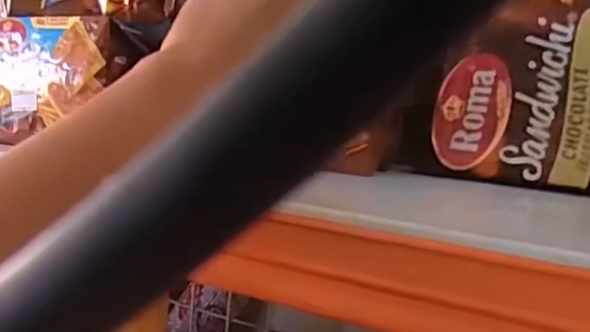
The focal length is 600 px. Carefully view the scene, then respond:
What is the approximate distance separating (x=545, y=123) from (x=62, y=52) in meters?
0.27

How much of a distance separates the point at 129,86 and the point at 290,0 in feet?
0.28

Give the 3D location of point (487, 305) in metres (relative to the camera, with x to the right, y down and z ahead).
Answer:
(0.060, 0.046, 0.210)

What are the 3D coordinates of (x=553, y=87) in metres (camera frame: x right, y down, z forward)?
(0.132, -0.040, 0.361)

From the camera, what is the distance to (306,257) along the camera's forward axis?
224 millimetres

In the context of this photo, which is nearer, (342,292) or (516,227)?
(342,292)

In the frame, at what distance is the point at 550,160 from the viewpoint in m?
0.35

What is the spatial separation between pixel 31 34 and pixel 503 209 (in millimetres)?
284

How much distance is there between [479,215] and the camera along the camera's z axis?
1.180 ft

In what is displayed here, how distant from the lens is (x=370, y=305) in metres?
0.22

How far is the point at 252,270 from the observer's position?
0.734ft

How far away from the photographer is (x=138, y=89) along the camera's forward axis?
227mm

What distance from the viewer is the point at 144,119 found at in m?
0.23

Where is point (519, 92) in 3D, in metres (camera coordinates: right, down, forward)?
(0.117, -0.039, 0.366)

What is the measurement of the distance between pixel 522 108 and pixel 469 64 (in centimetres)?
3.8

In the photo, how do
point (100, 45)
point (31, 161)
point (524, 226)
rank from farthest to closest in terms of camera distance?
1. point (524, 226)
2. point (100, 45)
3. point (31, 161)

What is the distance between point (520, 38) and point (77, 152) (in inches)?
10.27

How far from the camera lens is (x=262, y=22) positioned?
0.26 metres

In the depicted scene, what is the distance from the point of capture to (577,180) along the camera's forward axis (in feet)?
1.14

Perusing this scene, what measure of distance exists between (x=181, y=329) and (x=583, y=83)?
51.6 cm

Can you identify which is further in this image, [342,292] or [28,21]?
[28,21]

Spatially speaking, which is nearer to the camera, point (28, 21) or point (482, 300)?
point (482, 300)

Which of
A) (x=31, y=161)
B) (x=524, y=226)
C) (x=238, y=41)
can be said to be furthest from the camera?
(x=524, y=226)
